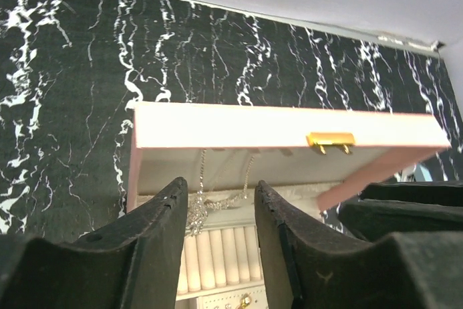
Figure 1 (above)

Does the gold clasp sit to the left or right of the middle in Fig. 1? right
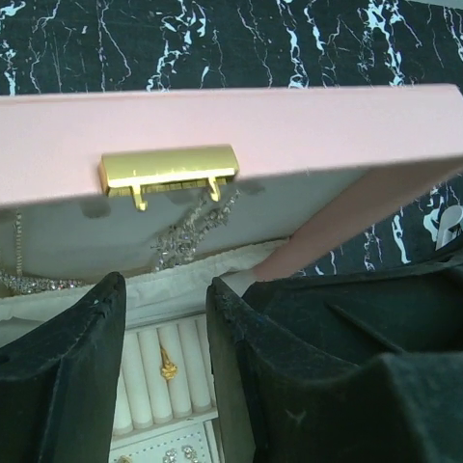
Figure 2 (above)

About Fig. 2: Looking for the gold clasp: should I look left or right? left
